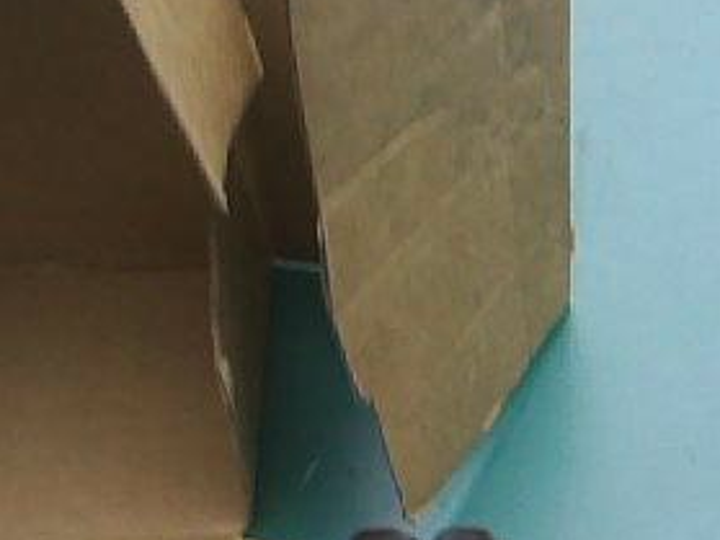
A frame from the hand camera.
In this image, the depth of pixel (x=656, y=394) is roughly 39.5cm.
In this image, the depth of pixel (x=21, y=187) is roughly 37.9cm.
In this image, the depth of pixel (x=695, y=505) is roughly 37.3cm.
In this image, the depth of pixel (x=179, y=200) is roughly 38.6cm.
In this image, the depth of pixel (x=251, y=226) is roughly 40.8cm.
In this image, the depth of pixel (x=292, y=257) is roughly 44.0cm.
